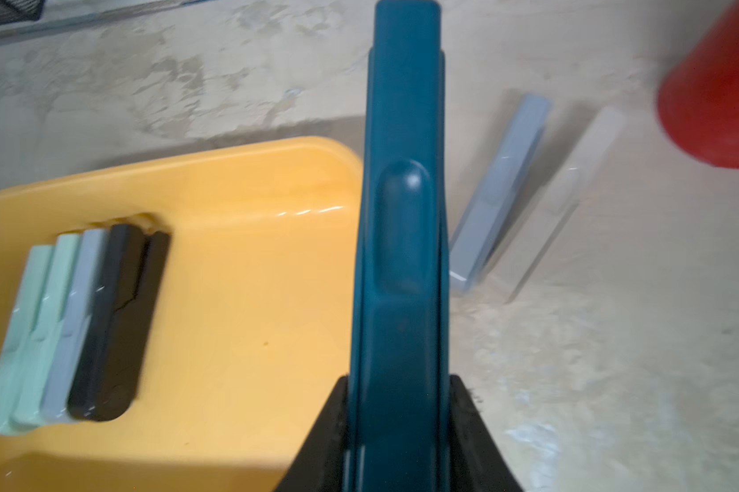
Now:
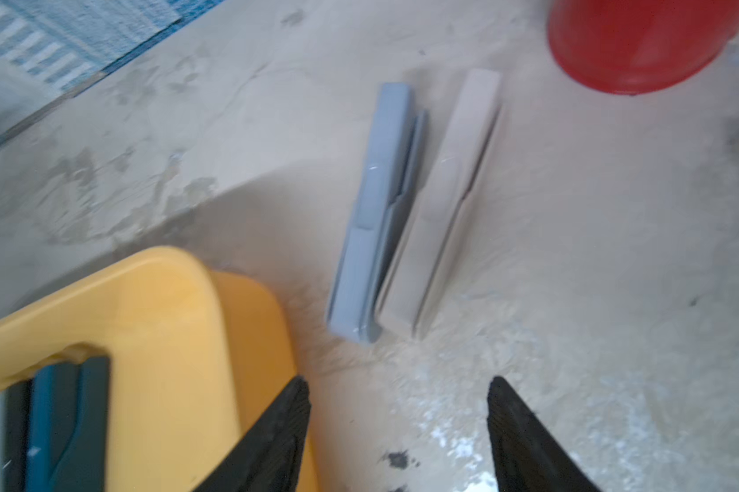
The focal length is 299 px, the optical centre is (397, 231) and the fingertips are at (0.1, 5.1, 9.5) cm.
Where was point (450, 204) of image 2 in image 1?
[565, 204]
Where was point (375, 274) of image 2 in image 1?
[490, 242]
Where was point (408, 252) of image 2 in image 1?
[523, 232]
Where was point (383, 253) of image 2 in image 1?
[500, 227]
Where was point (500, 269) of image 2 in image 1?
[580, 268]
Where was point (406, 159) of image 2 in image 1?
[527, 159]
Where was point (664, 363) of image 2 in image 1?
[695, 369]
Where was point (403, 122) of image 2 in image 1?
[538, 130]
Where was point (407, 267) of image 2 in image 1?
[520, 244]
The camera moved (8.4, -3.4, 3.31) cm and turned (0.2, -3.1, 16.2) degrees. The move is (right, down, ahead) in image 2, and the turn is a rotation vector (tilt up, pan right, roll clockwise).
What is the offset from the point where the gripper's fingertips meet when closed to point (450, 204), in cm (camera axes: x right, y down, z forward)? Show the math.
Match in image 1: (565, 204)
Lens distortion: small
With the camera's turn undone = (565, 204) rotated by (-0.2, 3.1, -16.2) degrees = (572, 155)
Disparity in x = 572 − 450 = 122 px
Pixels from centre = 572 − 397 = 175 px
Depth = (focal length × move right − pixels from centre × move ahead) / disparity = (299 × 8.4 − 175 × 3.31) / 122 = (2511.6 − 579.25) / 122 = 1932.35 / 122 = 15.8 cm
Right of the camera = (x − centre x) × depth / focal length = (450 − 397) × 15.8 / 299 = 2.8 cm
Down from the camera = (y − centre y) × depth / focal length = (204 − 231) × 15.8 / 299 = -1.4 cm
From the fingertips = (right, down, depth) − fingertips = (2.8, -1.4, 15.8) − (0.1, 5.1, 9.5) = (2.7, -6.5, 6.3) cm
Between the fingers? no
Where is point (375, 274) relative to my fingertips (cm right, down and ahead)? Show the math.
Match in image 1: (490, 242)
Lens distortion: small
With the camera's turn undone = (490, 242) rotated by (-0.2, 3.1, -16.2) degrees = (507, 214)
Disparity in x = 507 − 375 = 132 px
Pixels from centre = 507 − 397 = 110 px
Depth = (focal length × move right − pixels from centre × move ahead) / disparity = (299 × 8.4 − 110 × 3.31) / 132 = (2511.6 − 364.1) / 132 = 2147.5 / 132 = 16.3 cm
Right of the camera = (x − centre x) × depth / focal length = (375 − 397) × 16.3 / 299 = -1.2 cm
Down from the camera = (y − centre y) × depth / focal length = (274 − 231) × 16.3 / 299 = 2.3 cm
From the fingertips = (right, down, depth) − fingertips = (-1.2, 2.3, 16.3) − (0.1, 5.1, 9.5) = (-1.3, -2.8, 6.8) cm
Between the fingers? no
